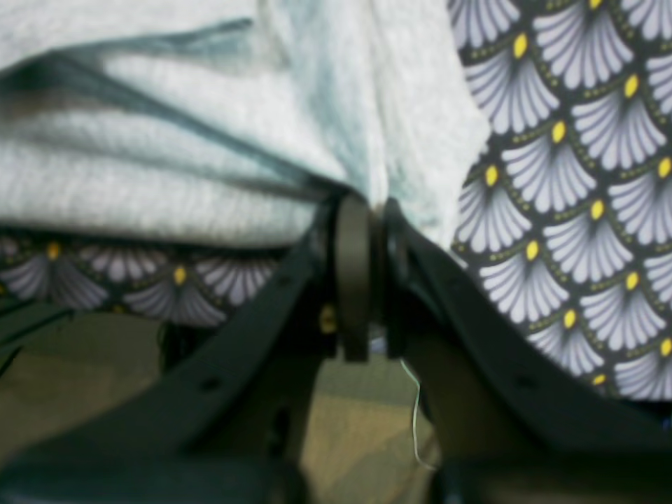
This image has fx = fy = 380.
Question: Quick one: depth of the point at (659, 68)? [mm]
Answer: Approx. 122 mm.

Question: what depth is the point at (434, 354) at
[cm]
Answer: Approx. 7.9 cm.

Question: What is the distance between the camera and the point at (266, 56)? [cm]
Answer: Approx. 11.9 cm.

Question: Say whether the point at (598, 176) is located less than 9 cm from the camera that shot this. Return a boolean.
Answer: False

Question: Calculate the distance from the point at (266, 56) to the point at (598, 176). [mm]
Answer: Approx. 119 mm.

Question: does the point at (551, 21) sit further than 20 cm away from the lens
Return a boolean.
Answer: False

